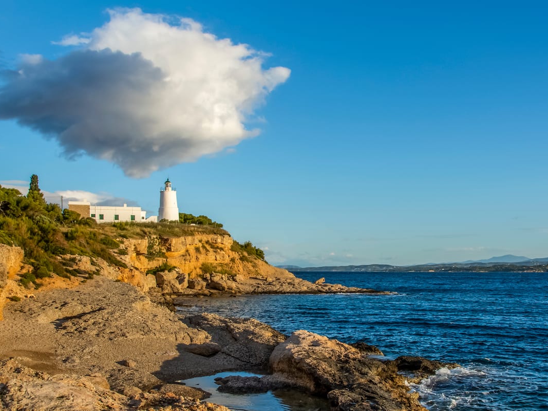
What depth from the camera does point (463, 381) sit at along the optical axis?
15.6 meters

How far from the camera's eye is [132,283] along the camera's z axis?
34650 mm

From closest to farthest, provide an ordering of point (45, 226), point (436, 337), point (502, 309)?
point (436, 337) → point (45, 226) → point (502, 309)

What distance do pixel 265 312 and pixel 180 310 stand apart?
6.76 m

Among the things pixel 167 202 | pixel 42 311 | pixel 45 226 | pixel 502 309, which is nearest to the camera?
pixel 42 311

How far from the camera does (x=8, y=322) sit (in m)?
17.1

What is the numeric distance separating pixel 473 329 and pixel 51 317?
23234 millimetres

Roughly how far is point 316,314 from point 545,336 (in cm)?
1516

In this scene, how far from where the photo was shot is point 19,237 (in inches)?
1063

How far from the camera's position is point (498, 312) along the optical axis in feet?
119

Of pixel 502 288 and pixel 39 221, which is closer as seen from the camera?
pixel 39 221

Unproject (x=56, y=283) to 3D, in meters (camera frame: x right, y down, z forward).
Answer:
(-11.79, 4.22, 24.21)

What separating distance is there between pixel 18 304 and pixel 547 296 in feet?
188

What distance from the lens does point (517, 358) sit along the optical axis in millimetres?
19233

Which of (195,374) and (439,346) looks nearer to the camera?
(195,374)

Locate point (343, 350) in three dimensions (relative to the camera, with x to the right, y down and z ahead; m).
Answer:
(2.55, 5.30, 16.17)

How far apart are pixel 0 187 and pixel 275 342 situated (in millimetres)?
28899

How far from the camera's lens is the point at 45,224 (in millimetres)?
31626

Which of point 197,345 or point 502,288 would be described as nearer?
point 197,345

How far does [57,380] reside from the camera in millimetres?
9295

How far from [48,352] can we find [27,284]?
8.57 m

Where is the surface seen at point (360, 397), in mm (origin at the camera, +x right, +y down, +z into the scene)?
(2335, 5190, 11976)

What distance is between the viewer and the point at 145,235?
161 feet
